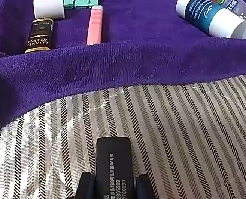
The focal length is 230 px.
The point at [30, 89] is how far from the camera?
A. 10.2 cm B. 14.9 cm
B.
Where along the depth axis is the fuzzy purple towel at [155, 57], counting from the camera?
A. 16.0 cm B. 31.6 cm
A.
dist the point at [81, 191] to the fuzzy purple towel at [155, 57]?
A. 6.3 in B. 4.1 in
B.
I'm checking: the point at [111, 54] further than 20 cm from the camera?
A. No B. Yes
A.
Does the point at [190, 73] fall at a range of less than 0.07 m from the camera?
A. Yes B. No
B.
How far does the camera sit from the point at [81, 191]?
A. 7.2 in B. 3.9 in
B.
